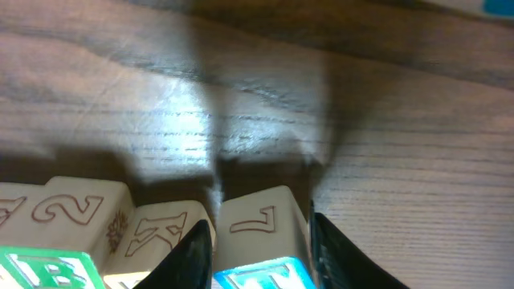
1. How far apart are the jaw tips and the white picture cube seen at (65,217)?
7 cm
